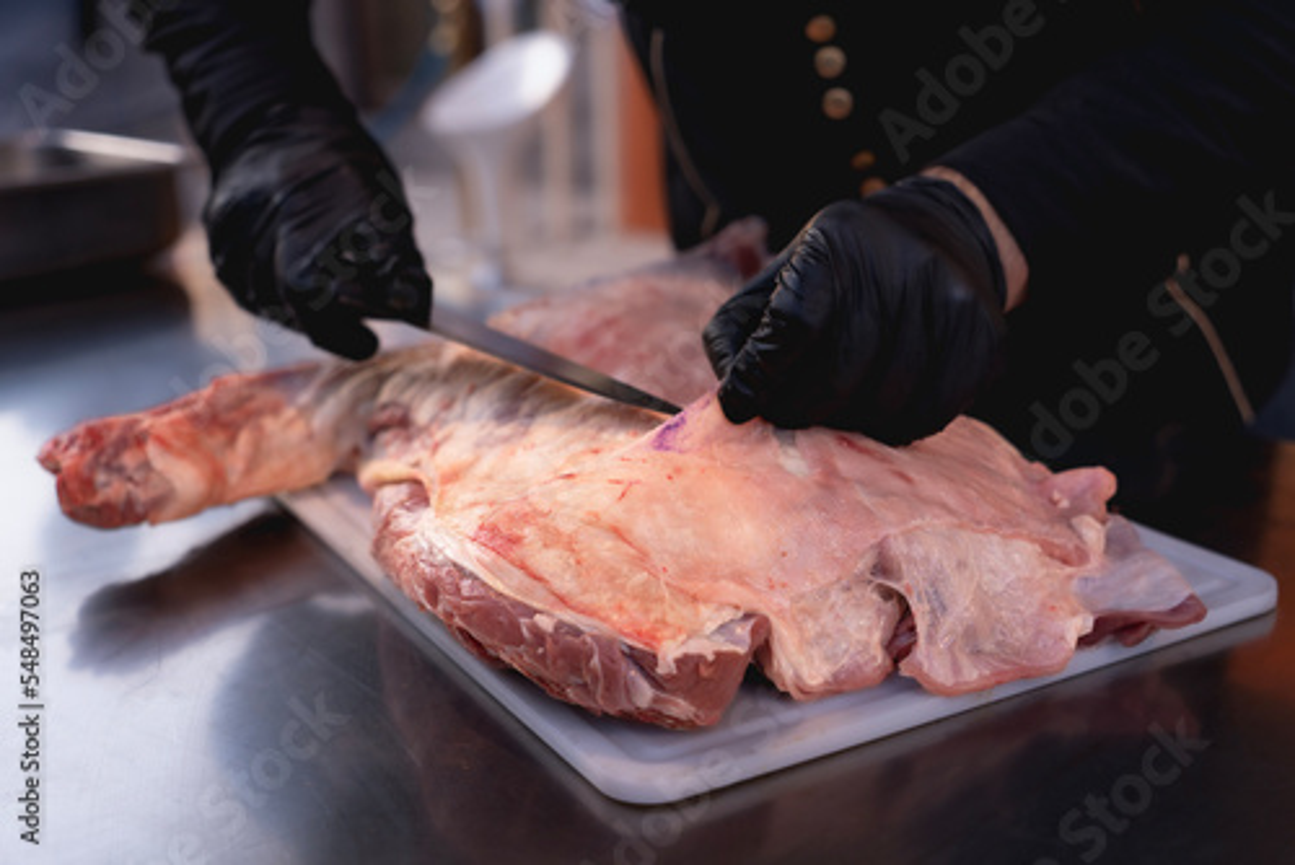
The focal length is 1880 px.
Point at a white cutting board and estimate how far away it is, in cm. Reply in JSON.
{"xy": [757, 705], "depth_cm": 76.4}
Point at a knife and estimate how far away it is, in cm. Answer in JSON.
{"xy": [540, 361], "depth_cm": 92.7}
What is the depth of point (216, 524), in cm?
96.9
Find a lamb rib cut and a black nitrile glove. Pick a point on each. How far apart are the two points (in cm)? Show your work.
Lamb rib cut: at (661, 524), depth ≈ 77.1 cm
Black nitrile glove: at (868, 319), depth ≈ 78.6 cm
Gap across the image ≈ 12.2 cm
Depth gap = 78.6 − 77.1 = 1.5 cm
Distance = √(gap across the image² + depth gap²) = √(12.2² + 1.5²) = 12.3 cm
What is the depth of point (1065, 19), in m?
1.010
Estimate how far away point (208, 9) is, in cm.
113.4
